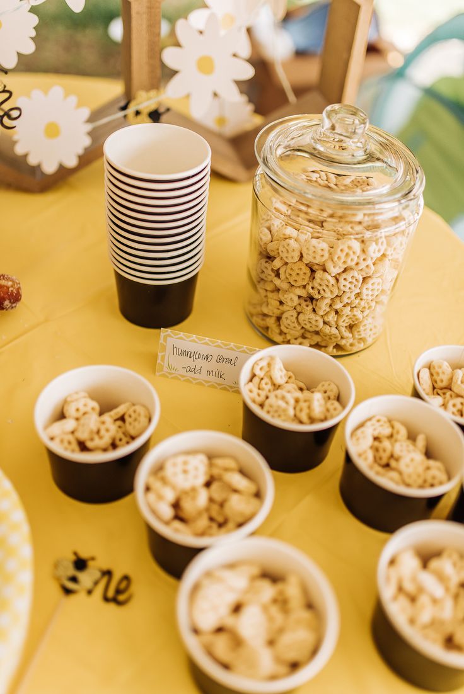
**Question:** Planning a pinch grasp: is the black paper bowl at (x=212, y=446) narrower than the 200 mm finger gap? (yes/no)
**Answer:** yes

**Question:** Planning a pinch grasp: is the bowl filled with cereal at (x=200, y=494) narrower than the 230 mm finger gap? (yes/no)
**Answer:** yes

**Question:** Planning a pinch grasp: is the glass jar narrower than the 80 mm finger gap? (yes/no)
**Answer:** no

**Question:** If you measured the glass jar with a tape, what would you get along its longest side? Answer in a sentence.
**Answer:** In the real world, the longest dimension of the glass jar is about 203 mm.

